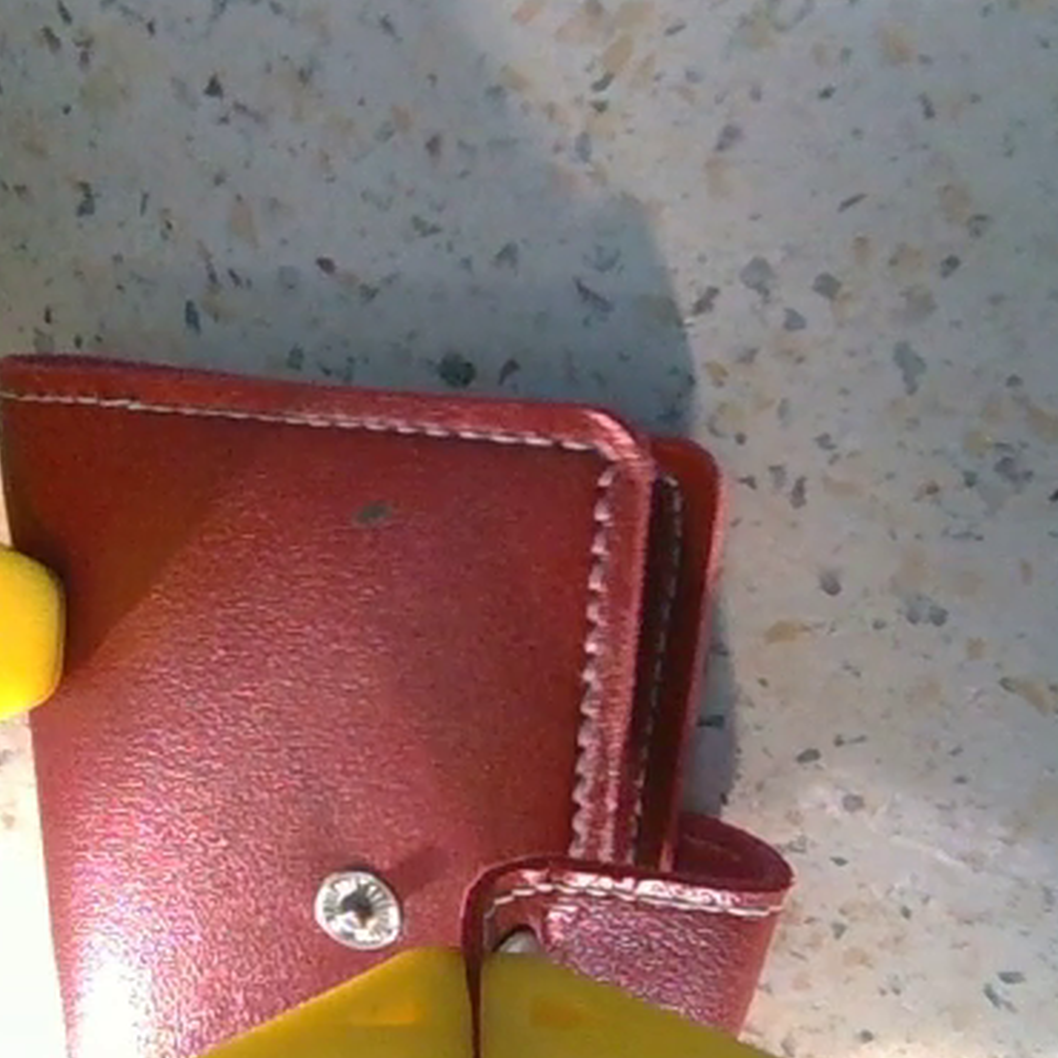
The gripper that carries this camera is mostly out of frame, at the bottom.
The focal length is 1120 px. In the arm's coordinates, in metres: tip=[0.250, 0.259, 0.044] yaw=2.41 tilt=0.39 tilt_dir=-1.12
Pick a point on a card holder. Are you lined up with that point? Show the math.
Card holder: pixel (344, 673)
Going straight down, the gripper lands at: (533, 920)
Error right in the image ≈ -0.021 m
Error up in the image ≈ 0.022 m
Image right, in the arm's axes = (cos(yaw), sin(yaw)) = (cos(2.41), sin(2.41)) = (-0.744, 0.668)
Image up, in the arm's axes = (-sin(yaw), cos(yaw)) = (-0.668, -0.744)
Move = error right * image right + error up * image up = -0.021 * (-0.744, 0.668) + 0.022 * (-0.668, -0.744) = (0.001, -0.030) m
New position = tip + move = (0.250, 0.259) + (0.001, -0.030) = (0.251, 0.229) m
Length of the move = sqrt(0.001^2 + (-0.030)^2) = 0.030 m
Lined up (within 0.02 m)? 0.030 >= 0.02, so no
